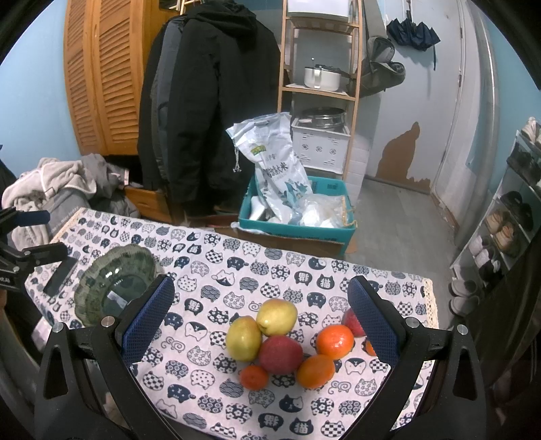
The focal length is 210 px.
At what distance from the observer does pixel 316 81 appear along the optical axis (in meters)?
0.63

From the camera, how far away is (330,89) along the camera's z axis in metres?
0.66

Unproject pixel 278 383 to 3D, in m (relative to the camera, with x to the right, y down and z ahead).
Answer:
(0.028, 0.277, 0.270)

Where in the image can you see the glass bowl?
[112, 288]

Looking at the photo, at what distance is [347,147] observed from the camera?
696mm

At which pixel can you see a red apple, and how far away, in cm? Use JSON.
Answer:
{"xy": [281, 354], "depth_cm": 26.5}

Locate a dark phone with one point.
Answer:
(61,276)

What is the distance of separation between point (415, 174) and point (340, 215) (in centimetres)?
137.2

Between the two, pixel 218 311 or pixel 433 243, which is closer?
pixel 218 311

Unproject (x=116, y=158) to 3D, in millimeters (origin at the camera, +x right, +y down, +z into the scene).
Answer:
(-845, -352, 966)

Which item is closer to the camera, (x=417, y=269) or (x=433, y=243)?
(x=417, y=269)

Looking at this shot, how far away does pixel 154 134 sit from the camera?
24.88 inches

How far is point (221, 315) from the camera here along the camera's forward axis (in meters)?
0.37

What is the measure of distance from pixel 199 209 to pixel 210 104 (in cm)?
53.3

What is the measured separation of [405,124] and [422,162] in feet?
1.17

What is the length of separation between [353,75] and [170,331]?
967 millimetres

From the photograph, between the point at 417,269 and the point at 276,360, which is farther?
the point at 417,269

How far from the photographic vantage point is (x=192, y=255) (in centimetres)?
45.2

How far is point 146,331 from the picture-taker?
72 millimetres

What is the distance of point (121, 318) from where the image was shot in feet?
0.21
